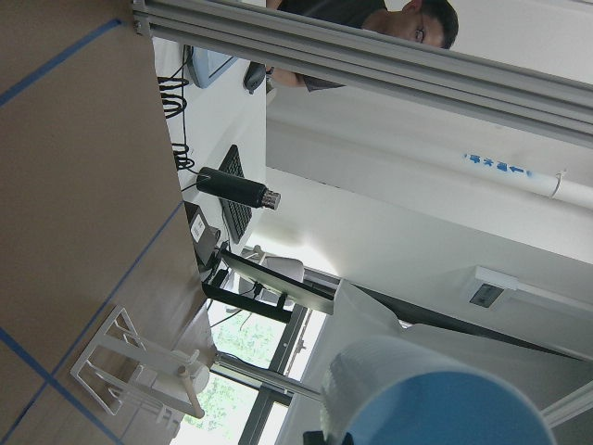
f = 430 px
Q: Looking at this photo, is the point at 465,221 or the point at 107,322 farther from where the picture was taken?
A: That would be the point at 465,221.
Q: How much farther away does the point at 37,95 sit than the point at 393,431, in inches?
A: The gap is 9.4 inches.
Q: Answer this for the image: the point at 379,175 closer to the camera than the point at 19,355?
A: nope
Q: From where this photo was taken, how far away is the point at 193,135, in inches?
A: It's roughly 42.2 inches from the lens.
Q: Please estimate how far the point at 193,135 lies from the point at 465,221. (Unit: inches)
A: Just about 69.9 inches.
